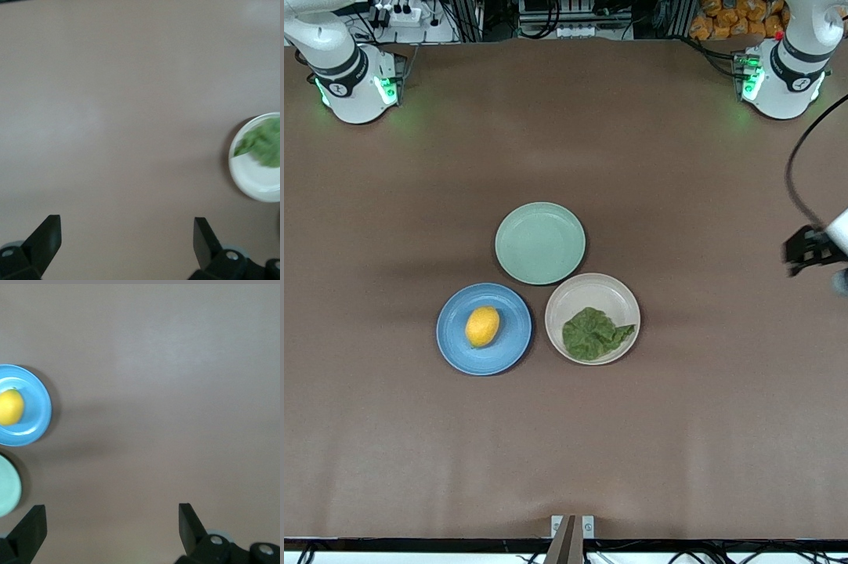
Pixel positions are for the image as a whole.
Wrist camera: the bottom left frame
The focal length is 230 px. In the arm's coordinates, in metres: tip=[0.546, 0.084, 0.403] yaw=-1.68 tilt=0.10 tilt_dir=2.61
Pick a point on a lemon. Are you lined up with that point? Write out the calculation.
Lemon: pixel (7, 406)
Going straight down, the gripper lands at: (129, 414)
Gap right in the image ≈ -0.270 m
Gap up in the image ≈ 0.031 m
Image right, in the arm's axes = (cos(yaw), sin(yaw)) = (cos(-1.68), sin(-1.68)) = (-0.109, -0.994)
Image up, in the arm's axes = (-sin(yaw), cos(yaw)) = (0.994, -0.109)
Move = gap right × image right + gap up × image up = -0.270 × (-0.109, -0.994) + 0.031 × (0.994, -0.109) = (0.060, 0.265) m
Target = tip + move = (0.546, 0.084) + (0.060, 0.265) = (0.606, 0.349) m
Distance to move = √(0.060² + 0.265²) = 0.272 m
Lined up (within 0.02 m)? 0.272 ≥ 0.02, so no
